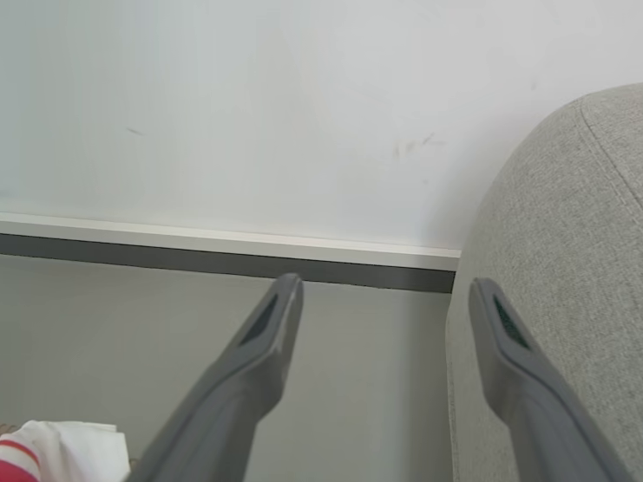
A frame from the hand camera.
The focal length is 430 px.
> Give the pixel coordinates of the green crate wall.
This photo doesn't show any green crate wall.
> Point to a white wall, then give the depth in mm.
(271,47), 388 millimetres
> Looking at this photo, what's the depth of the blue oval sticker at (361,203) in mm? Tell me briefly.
I can't spot any blue oval sticker.
> Locate the white skirting board and estimate the distance from the camera (mm).
(141,233), 543 millimetres
